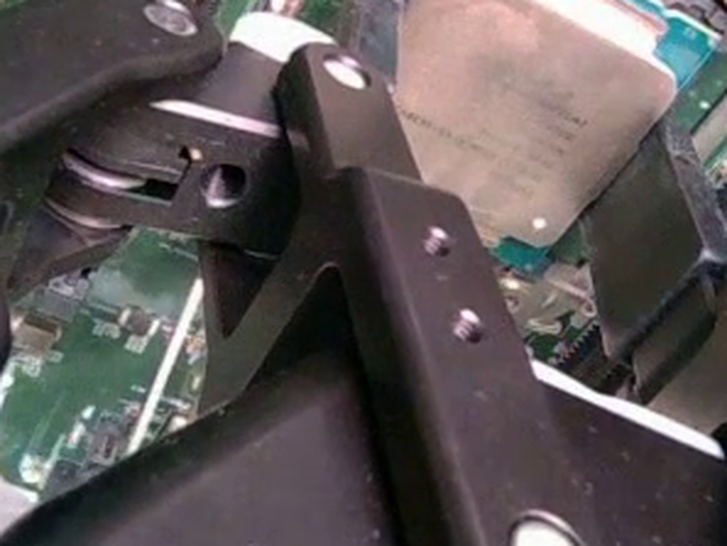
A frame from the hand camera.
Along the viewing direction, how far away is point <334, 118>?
0.099 metres
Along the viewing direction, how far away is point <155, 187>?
0.108 metres
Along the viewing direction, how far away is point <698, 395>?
0.109 metres
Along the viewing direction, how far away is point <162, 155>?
0.104 metres
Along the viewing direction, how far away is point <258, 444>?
0.067 metres
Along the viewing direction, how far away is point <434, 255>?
0.082 metres
